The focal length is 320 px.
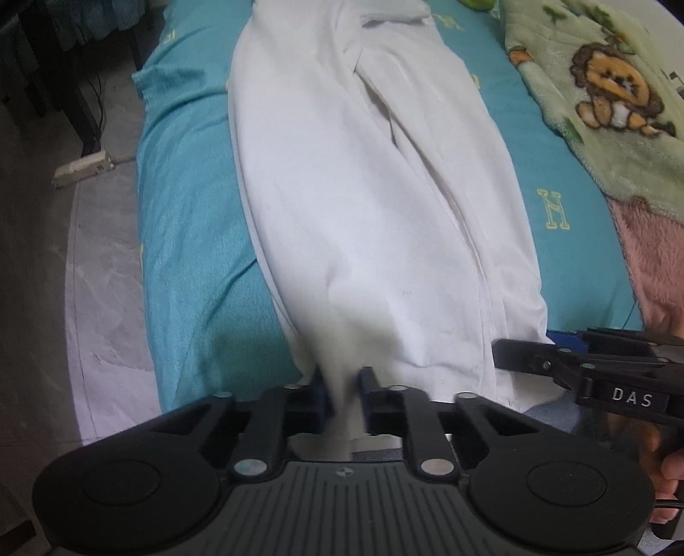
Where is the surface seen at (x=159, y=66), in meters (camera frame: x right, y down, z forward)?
(-0.175, -0.219, 0.202)

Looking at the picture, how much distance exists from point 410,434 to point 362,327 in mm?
83

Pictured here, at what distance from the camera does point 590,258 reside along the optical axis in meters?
0.260

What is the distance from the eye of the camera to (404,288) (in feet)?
0.549

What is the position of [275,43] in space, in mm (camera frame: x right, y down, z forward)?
(-58, -215, 200)

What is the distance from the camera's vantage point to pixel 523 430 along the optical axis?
0.073 meters

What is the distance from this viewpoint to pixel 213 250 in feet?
0.592

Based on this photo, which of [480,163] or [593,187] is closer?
[480,163]

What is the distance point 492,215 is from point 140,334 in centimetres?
57.6

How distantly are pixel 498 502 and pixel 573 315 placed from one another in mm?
258

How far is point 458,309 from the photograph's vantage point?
168mm

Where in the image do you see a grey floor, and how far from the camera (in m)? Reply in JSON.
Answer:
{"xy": [89, 273], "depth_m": 0.497}

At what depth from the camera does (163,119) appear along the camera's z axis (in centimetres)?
21.5

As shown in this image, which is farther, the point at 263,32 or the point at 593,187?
the point at 593,187

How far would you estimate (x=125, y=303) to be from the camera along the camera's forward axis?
1.653 feet

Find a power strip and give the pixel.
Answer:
(84, 169)

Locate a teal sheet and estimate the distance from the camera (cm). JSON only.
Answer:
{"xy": [187, 223], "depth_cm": 18.6}

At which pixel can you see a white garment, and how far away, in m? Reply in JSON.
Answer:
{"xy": [351, 205], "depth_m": 0.171}

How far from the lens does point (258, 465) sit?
60mm

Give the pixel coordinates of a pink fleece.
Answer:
[654, 261]

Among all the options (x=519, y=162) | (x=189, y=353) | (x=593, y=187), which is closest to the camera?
(x=189, y=353)

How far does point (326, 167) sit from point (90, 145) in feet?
2.546
